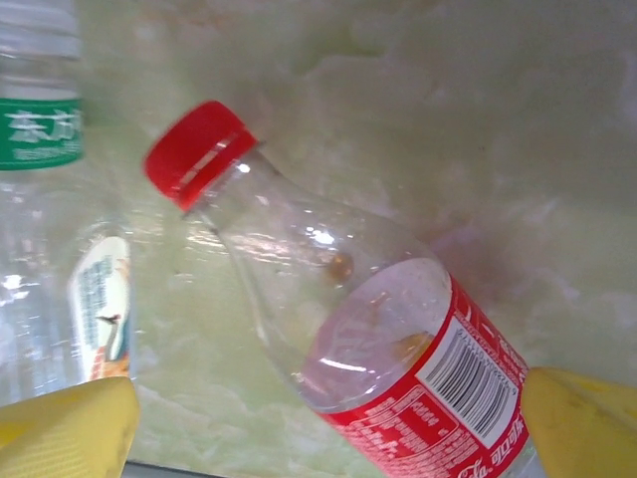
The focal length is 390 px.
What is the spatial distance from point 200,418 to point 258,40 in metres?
0.174

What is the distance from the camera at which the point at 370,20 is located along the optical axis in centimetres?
12.1

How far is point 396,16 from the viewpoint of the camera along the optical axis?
0.393 ft

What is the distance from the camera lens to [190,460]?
20.7 cm

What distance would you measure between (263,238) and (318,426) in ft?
0.334

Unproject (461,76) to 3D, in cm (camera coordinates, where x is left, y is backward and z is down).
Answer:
(-4.5, -12.5, -5.3)

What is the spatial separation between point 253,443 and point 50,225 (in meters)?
0.140

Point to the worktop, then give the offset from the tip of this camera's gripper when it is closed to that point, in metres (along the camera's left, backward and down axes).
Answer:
[498, 119], offset (-0.058, -0.036, -0.077)

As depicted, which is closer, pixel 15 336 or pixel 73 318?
pixel 73 318

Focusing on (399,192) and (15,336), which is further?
(15,336)

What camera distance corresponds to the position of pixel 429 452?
0.105 meters

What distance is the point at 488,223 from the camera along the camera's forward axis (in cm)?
14.3

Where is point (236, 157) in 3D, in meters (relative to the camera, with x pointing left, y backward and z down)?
(0.022, -0.103, -0.022)

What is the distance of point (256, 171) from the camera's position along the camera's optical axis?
0.143 meters

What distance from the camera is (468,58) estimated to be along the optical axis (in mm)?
123

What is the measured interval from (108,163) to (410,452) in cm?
14.3

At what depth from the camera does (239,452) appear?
201 millimetres

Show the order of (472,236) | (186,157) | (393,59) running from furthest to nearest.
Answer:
(472,236)
(393,59)
(186,157)
